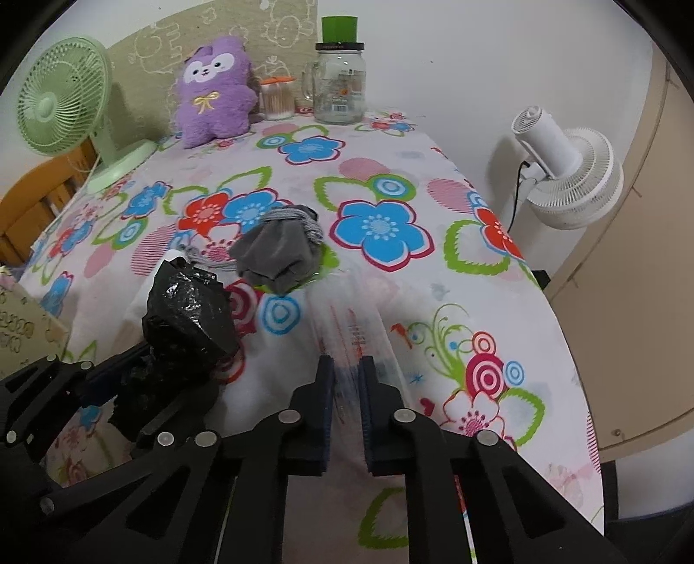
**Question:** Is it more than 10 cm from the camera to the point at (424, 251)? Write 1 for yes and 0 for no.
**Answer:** 1

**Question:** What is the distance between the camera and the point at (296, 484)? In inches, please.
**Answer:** 4.2 in.

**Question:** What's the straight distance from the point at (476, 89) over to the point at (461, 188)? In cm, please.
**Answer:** 41.3 cm.

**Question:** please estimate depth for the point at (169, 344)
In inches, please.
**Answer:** 4.0 in.

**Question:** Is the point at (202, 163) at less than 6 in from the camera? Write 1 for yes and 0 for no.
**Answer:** 0

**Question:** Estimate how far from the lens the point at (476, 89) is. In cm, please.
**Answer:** 40.8 cm.

